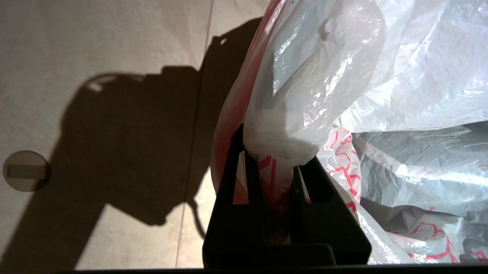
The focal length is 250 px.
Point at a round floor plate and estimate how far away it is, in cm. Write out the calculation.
Location: (26, 170)
Edges: (26, 150), (26, 192)
Size in pixels = 192 - 150 = 42 px
Physical size ≈ 6.0 cm
Distance from the camera = focal length * physical size / size in pixels = 250 * 6.0 / 42 = 35.7 cm
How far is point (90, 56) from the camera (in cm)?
34.2
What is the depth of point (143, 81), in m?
0.353
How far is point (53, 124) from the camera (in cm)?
34.3
